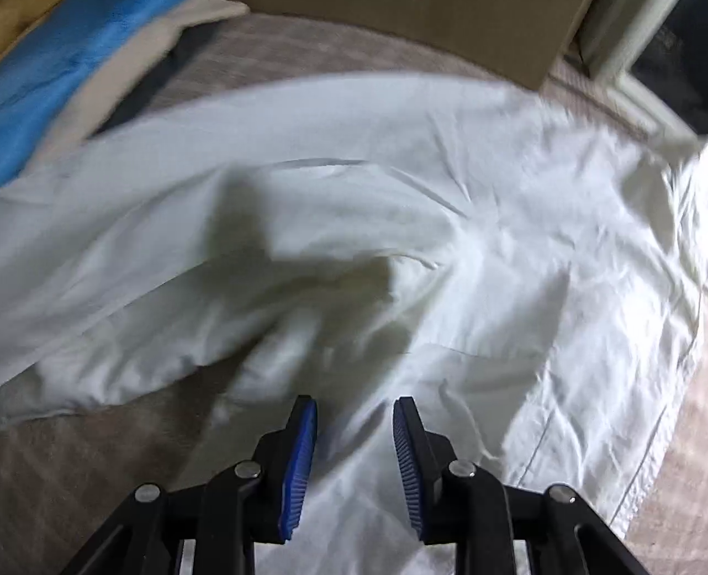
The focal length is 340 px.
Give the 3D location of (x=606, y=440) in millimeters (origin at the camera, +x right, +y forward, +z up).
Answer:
(132, 127, -76)

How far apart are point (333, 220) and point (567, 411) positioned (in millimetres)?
140

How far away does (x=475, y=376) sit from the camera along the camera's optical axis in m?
0.14

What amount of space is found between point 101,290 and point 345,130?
149 mm

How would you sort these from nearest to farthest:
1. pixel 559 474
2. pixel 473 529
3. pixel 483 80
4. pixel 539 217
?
pixel 473 529 → pixel 559 474 → pixel 539 217 → pixel 483 80

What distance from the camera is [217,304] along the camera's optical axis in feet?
0.46

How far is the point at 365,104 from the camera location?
0.608 ft

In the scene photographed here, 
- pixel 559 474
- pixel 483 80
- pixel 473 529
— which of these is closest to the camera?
pixel 473 529

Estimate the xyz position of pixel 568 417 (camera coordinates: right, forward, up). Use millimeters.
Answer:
(102, 128, -59)

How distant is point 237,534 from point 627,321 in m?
0.21

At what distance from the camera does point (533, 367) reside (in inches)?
5.38

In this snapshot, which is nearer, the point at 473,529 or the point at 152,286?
the point at 473,529

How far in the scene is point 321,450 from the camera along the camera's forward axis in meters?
0.11

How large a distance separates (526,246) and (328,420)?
0.431ft

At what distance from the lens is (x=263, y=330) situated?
0.457 ft

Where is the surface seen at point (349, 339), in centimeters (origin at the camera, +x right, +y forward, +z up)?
(-0.2, 12.8, -2.0)

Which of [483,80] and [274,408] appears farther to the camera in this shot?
[483,80]

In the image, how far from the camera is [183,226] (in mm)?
141

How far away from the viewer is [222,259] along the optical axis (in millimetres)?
144

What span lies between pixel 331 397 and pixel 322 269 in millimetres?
51

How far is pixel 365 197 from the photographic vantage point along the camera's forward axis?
0.15 meters

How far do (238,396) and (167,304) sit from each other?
5.5cm

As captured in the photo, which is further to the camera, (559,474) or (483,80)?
(483,80)
